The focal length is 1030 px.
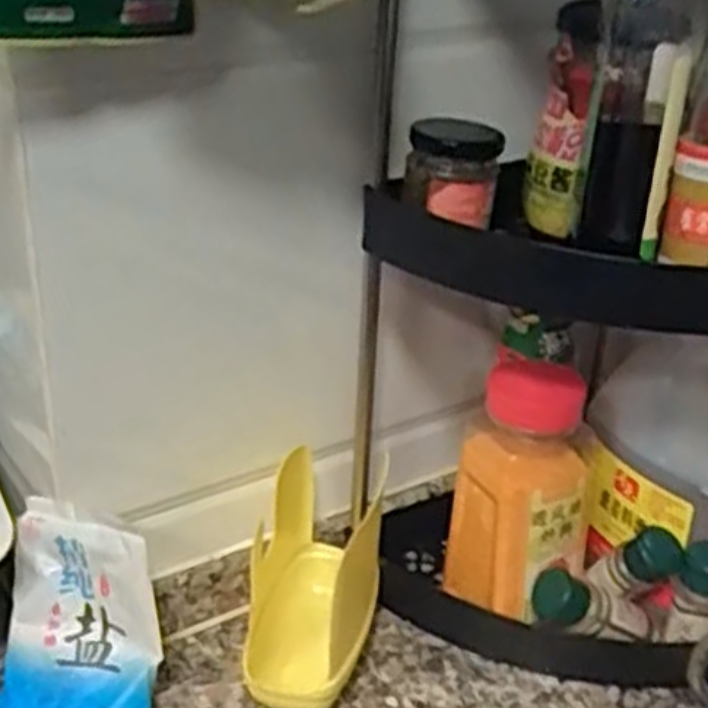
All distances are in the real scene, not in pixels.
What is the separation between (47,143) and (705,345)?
45.7 centimetres

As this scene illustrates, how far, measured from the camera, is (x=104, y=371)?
65.4 cm

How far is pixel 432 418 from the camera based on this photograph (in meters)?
0.85

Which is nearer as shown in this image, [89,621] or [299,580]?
[89,621]

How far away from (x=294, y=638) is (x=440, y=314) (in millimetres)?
274

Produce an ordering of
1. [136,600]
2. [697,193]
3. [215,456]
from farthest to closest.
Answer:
[215,456] > [136,600] > [697,193]

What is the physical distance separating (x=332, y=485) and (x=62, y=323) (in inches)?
10.53

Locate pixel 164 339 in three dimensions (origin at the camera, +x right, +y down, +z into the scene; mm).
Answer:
(-123, -9, 665)

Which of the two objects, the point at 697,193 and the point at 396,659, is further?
the point at 396,659

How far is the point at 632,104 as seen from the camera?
0.62 metres

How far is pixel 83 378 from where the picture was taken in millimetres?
650

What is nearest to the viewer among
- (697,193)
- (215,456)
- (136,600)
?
(697,193)

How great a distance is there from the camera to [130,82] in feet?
1.92

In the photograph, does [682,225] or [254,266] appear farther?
[254,266]

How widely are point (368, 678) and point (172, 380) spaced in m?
0.25

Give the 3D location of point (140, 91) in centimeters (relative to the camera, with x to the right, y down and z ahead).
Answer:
(-12.3, -15.1, 59.3)

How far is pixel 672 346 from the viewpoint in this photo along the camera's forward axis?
2.429 feet

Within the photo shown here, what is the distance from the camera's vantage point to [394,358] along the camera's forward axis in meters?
0.79

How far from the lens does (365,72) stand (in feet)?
2.14

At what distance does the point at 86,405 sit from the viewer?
0.66 m

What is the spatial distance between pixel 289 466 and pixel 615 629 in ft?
0.83

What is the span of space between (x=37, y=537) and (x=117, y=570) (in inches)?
2.59

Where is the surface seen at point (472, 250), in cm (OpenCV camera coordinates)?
(8.0, -7.1, 70.9)
